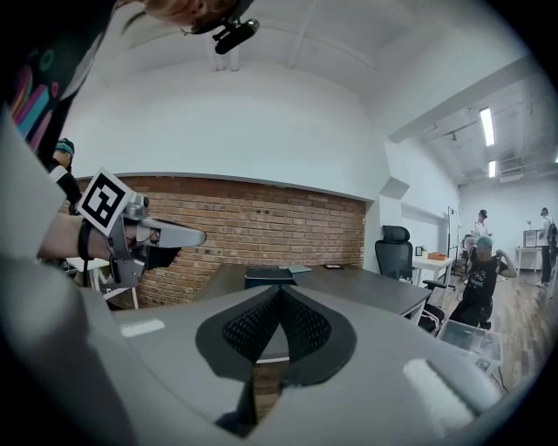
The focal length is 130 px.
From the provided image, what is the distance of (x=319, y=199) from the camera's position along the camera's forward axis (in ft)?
3.818

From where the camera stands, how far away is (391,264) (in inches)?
36.34

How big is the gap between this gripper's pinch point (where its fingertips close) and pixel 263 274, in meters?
0.585

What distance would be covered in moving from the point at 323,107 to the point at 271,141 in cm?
76.9

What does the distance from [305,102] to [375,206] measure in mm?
1256

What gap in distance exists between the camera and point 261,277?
59.9 cm

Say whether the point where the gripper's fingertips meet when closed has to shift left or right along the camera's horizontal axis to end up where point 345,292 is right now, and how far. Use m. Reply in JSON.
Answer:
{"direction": "right", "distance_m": 0.348}

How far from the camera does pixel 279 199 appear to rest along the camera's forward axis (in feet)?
3.568

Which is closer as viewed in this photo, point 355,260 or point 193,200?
point 193,200

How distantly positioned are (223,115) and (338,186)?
1.159 metres

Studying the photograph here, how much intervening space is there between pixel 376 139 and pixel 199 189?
70.64 inches

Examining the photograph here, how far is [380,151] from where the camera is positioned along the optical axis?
104.4 cm

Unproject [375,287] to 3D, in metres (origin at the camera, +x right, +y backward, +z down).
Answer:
(0.561, -0.637, 0.396)

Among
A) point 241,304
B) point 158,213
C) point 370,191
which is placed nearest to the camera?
point 241,304

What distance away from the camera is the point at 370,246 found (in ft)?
3.807

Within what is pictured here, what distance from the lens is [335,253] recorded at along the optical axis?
117.2 cm

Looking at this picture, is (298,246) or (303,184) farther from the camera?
(298,246)

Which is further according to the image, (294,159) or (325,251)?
(325,251)

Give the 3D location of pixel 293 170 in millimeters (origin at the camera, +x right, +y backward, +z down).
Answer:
(95, -980, -391)

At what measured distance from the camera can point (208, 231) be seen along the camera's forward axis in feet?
3.124

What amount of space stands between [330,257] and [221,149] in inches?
51.34

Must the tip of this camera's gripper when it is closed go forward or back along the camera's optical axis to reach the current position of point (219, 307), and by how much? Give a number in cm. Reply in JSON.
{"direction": "back", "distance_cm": 4.0}

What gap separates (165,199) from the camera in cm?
88.2

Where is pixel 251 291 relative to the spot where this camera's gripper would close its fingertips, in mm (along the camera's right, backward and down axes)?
(-16, 11, 3)

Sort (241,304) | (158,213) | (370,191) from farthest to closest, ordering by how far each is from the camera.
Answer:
1. (370,191)
2. (158,213)
3. (241,304)

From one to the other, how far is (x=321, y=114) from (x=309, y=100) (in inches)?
8.23

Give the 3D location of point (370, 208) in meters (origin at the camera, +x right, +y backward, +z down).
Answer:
(0.922, -1.198, -0.124)
